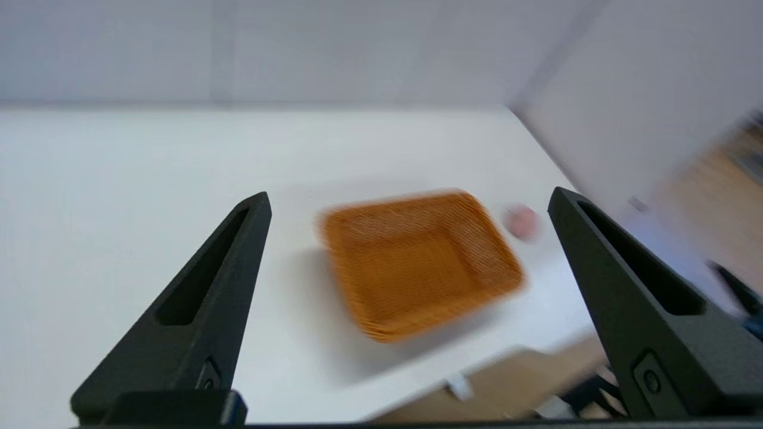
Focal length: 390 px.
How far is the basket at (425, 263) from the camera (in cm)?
55.9
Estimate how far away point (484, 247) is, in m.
0.612
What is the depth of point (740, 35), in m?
0.637
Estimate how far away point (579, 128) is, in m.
0.896
